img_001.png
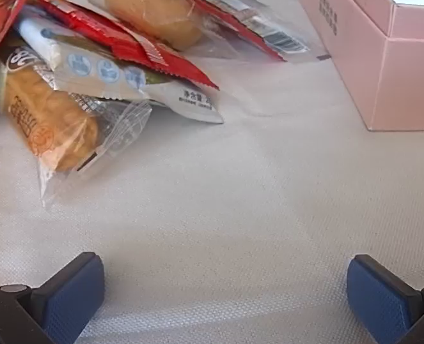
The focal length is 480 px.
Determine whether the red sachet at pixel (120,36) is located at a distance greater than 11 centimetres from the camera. Yes
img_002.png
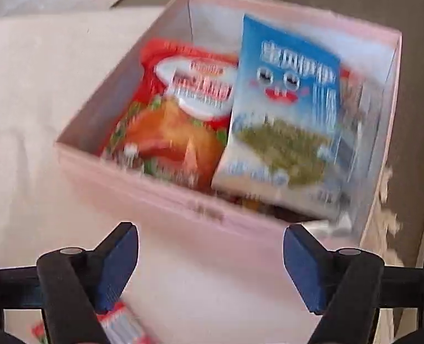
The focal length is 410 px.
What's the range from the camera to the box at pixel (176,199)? About 22.9 centimetres
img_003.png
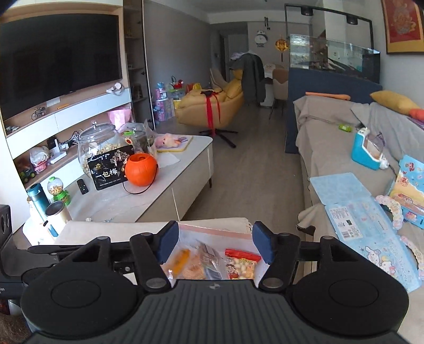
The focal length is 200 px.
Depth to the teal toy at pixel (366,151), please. About 76.2 centimetres
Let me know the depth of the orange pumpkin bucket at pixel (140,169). About 78.3 centimetres
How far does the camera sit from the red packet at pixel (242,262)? About 34.6 centimetres
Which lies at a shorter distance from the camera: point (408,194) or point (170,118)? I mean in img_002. Point (170,118)
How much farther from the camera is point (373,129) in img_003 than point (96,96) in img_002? 90.5 centimetres
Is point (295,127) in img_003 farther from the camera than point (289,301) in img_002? Yes
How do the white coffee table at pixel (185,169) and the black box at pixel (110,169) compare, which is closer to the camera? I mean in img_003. The black box
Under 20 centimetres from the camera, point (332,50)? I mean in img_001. No
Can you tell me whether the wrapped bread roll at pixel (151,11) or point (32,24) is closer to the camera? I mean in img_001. Point (32,24)
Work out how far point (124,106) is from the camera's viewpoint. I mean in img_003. About 230.8 centimetres
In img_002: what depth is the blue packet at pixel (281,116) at About 27.9 centimetres
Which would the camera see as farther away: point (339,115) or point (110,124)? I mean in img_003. Point (339,115)
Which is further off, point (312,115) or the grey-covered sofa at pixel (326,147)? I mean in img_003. Point (312,115)
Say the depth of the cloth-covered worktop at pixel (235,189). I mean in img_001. About 19.8 centimetres
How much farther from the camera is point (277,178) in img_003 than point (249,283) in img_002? 133.7 centimetres
